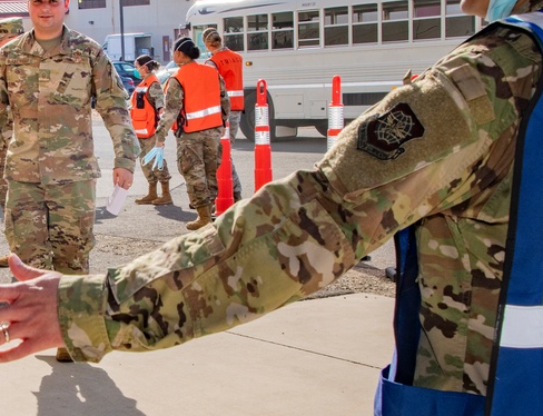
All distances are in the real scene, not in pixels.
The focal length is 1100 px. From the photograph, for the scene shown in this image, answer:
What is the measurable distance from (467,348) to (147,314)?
21.1 inches

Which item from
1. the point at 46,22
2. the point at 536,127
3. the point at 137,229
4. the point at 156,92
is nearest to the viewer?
the point at 536,127

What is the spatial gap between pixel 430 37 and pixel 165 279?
2001cm

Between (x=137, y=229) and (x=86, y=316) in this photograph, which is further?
(x=137, y=229)

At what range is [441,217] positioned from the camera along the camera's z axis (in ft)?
6.11

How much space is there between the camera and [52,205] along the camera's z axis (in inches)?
253

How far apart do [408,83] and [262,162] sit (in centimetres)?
901

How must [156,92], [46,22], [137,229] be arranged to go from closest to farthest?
[46,22] < [137,229] < [156,92]

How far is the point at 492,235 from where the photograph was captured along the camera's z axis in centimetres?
181

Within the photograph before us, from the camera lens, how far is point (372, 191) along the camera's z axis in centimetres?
172

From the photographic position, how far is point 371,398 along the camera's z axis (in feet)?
17.9

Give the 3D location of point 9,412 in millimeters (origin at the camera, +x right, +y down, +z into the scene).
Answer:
(-1289, 1007, 5320)

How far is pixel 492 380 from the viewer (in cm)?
178

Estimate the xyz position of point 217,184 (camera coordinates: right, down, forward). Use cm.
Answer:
(-60, -27, 1223)

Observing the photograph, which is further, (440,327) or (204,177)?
(204,177)

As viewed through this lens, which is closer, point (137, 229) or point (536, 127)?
point (536, 127)

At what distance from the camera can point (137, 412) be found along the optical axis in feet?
17.6

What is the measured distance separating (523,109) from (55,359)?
5045mm

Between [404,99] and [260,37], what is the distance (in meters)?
23.1

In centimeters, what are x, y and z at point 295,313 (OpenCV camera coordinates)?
(16, 71, 743)

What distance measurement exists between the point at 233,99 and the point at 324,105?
7430 millimetres

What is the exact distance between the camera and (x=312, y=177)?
176cm

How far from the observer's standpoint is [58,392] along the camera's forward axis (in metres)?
5.71
